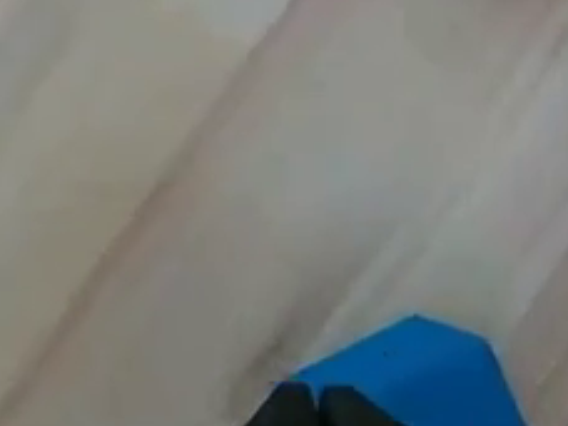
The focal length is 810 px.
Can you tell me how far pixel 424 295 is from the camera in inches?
6.06

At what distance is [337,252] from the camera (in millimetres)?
151

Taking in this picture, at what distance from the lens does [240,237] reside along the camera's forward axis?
5.80 inches

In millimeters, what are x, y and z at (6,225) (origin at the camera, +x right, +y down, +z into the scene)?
(-49, 2, 139)

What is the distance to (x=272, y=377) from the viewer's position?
148 millimetres

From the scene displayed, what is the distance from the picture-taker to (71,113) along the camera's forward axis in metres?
0.142

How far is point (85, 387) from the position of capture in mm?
142

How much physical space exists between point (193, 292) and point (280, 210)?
0.86 inches

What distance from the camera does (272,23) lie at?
0.149m

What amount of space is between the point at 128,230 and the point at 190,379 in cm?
2.9

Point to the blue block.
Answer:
(437,394)

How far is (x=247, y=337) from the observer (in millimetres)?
147

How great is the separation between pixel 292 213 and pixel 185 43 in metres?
0.036

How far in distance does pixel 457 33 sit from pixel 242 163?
4.7 centimetres

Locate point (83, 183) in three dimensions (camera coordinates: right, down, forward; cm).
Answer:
(-3.6, -0.5, 14.2)
